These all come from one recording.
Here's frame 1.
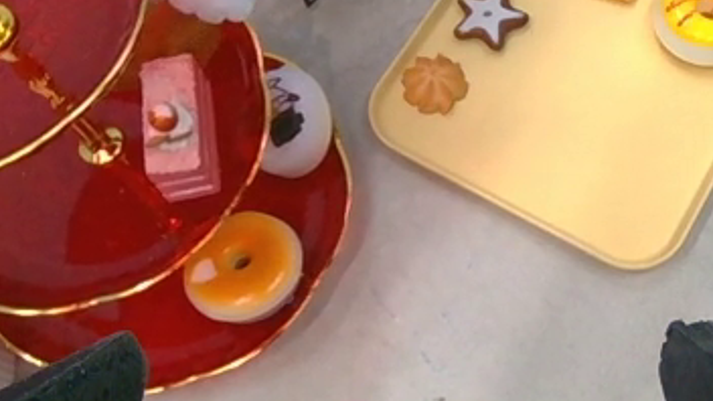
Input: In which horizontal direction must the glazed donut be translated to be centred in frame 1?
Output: right
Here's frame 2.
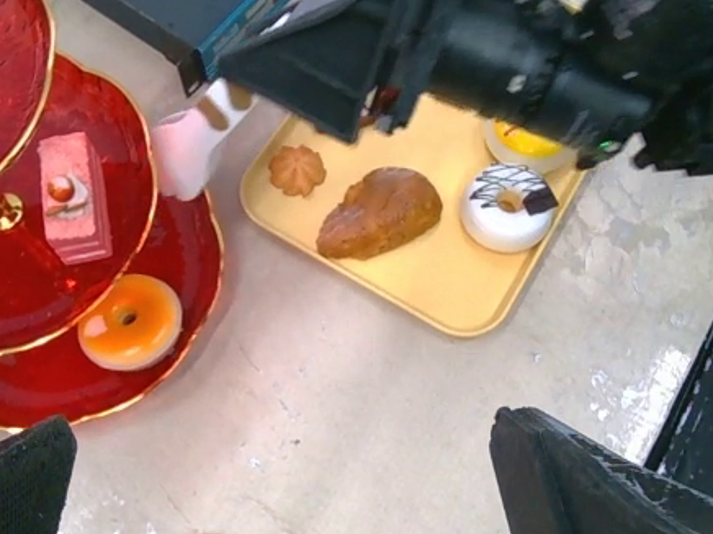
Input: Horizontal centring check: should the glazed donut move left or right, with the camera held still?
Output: right
